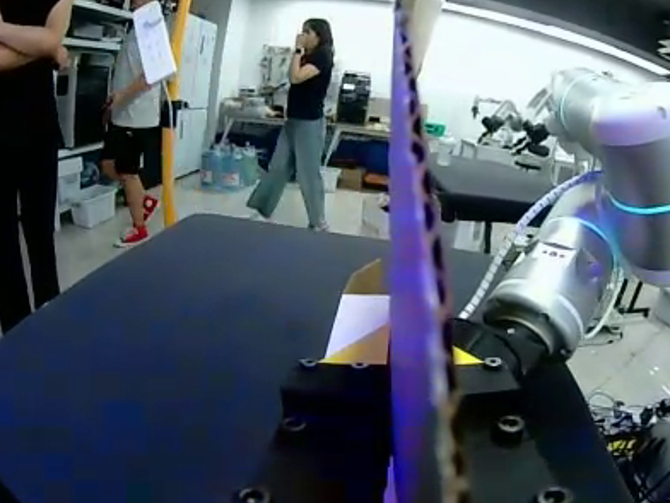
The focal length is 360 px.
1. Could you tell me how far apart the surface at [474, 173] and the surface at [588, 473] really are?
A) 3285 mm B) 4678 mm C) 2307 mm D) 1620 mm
D
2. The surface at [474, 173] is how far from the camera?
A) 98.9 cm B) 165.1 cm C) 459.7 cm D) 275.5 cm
B
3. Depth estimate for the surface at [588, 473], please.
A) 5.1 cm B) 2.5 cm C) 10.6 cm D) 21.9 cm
D
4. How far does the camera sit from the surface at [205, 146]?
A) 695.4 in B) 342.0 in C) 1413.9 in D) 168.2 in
D
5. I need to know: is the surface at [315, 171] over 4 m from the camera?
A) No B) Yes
A
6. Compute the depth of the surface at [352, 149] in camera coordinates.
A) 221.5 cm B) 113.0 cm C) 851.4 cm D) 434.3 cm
D
